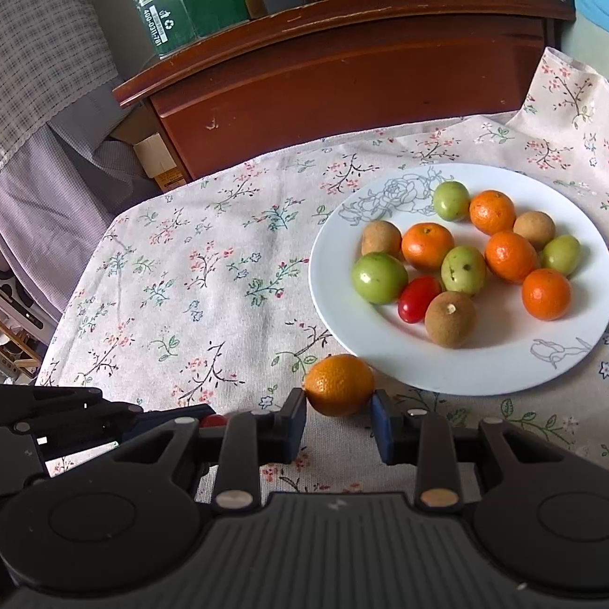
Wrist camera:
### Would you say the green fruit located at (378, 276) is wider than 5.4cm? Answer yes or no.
No.

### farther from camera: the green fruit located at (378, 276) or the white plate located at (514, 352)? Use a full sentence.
Of the green fruit located at (378, 276) and the white plate located at (514, 352), the more distant from the viewpoint is the green fruit.

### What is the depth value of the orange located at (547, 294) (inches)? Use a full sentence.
The orange located at (547, 294) appears at a camera distance of 6.3in.

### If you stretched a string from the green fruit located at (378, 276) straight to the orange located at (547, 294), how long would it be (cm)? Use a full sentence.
As the crow flies, the green fruit located at (378, 276) to the orange located at (547, 294) is 9.5cm.

